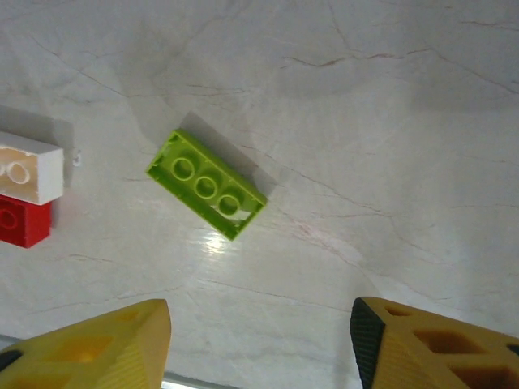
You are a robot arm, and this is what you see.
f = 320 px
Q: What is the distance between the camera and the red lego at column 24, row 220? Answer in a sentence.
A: The distance between the camera and the red lego at column 24, row 220 comes out to 193 mm.
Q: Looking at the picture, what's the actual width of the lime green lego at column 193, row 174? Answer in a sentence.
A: The estimated width of the lime green lego at column 193, row 174 is 33 mm.
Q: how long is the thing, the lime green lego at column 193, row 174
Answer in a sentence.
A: Along its longest axis, the lime green lego at column 193, row 174 measures 64 mm.
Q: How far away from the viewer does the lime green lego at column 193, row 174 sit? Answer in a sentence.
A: In this image, the depth of the lime green lego at column 193, row 174 is roughly 175 mm.
